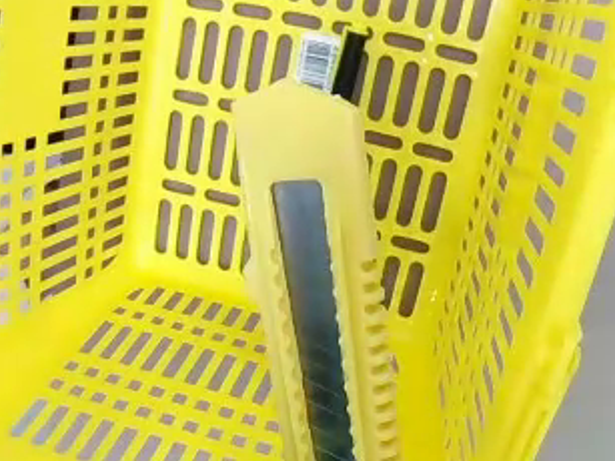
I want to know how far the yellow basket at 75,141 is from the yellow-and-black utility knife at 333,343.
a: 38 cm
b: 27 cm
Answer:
b
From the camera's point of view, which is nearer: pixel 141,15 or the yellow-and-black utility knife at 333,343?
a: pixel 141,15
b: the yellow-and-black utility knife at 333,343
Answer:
b
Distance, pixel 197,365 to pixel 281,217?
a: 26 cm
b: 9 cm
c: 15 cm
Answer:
a
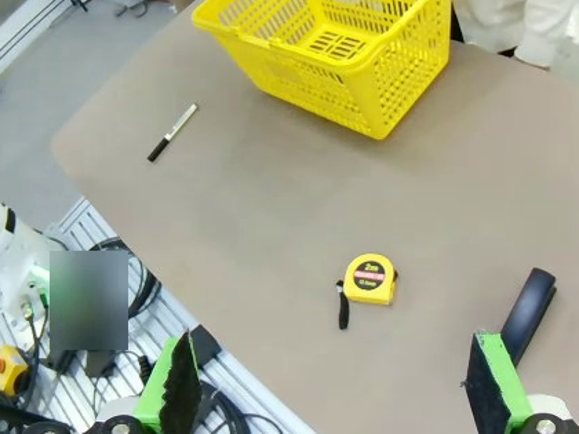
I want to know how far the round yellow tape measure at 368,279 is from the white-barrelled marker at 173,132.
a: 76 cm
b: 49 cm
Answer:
b
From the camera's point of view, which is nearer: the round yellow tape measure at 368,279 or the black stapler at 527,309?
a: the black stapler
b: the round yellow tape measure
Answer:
a
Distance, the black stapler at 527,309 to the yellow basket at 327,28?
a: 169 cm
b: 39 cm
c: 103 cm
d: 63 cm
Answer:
d
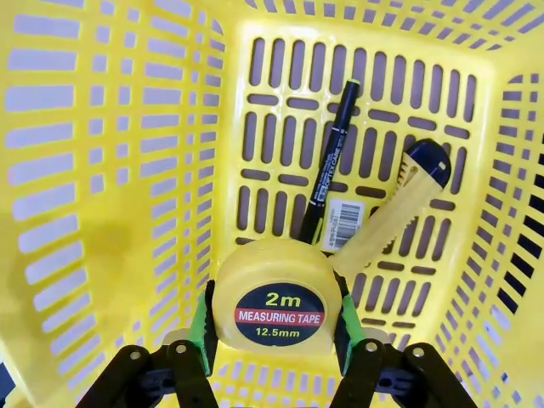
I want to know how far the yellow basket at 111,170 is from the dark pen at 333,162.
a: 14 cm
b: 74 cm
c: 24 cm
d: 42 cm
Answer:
a
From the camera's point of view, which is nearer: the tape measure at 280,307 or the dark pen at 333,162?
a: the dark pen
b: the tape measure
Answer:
b
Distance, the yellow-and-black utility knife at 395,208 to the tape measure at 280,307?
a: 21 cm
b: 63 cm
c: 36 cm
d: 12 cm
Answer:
d
